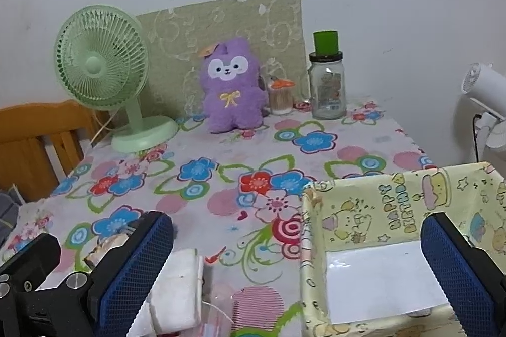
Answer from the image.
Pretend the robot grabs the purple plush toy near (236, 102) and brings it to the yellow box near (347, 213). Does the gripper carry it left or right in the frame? Right
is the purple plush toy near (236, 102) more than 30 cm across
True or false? False
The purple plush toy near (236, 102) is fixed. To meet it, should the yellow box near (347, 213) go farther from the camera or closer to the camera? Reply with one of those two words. Farther
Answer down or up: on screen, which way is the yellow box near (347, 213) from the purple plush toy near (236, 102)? Down
